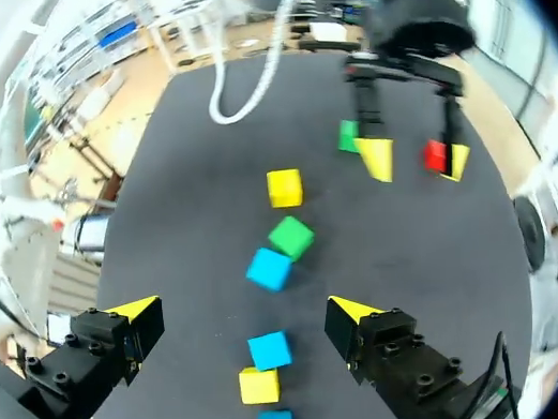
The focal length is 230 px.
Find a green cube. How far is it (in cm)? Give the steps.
Pixel: (291, 238)
Endpoints: (278, 225), (306, 249)
Apparent size = sqrt((306 - 278)^2 + (249 - 225)^2) = 37 px
Real size ≈ 3.5 cm
Depth = focal length * real size / apparent size = 230 * 3.5 / 37 = 21.8 cm
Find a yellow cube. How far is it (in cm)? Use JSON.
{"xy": [258, 384], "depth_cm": 15.4}
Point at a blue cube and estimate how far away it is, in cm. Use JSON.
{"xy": [270, 350], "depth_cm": 16.6}
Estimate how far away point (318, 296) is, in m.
0.209
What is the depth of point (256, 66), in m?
0.418
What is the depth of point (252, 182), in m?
0.281
